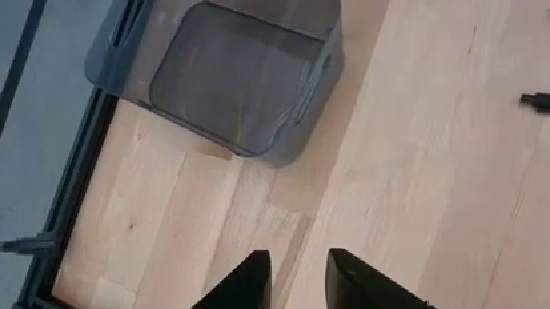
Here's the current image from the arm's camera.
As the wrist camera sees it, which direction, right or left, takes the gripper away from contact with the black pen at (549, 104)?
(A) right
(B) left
(B)

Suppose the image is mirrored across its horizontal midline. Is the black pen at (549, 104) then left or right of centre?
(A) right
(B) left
(A)

